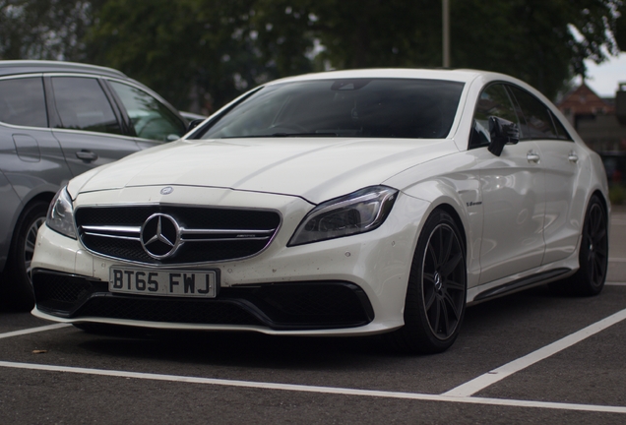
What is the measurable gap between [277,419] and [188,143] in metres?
2.66

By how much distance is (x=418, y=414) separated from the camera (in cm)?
369

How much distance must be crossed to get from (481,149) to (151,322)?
2.20 m

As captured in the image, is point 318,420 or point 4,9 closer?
point 318,420

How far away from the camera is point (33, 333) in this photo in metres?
5.65

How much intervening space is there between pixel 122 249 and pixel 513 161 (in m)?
2.53

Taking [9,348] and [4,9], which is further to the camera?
[4,9]

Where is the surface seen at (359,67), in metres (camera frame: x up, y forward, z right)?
(4.18, 29.12, 1.35)

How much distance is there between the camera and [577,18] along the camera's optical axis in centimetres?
2947

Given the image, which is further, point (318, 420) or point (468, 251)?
point (468, 251)

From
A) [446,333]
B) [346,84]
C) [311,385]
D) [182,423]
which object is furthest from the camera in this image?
[346,84]

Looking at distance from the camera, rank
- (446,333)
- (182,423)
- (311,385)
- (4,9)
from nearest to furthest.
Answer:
1. (182,423)
2. (311,385)
3. (446,333)
4. (4,9)

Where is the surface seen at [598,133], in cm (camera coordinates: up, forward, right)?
(579, 7394, 2091)

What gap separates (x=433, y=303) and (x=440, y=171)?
0.68 metres

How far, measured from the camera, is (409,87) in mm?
6141

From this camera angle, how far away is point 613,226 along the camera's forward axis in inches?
630

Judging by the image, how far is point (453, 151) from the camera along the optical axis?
213 inches

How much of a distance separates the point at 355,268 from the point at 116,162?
1.68 metres

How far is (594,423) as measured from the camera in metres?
3.59

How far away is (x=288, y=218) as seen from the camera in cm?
443

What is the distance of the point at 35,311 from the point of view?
514cm

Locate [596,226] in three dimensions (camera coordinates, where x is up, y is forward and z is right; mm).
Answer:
(-107, 7562, 2124)

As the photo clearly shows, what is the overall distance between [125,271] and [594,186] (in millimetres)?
4100
